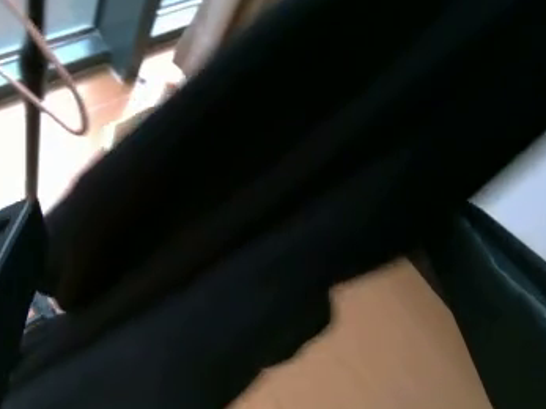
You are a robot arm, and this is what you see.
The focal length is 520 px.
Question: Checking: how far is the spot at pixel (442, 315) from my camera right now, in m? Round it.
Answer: That's 1.69 m.

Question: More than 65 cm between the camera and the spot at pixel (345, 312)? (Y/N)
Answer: Y

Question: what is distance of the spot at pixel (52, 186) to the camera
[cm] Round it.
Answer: Depth: 140 cm.

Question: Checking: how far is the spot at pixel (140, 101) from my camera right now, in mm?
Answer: 1585 mm.

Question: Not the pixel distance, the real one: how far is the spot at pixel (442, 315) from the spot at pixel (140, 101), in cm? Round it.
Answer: Looks like 118 cm.

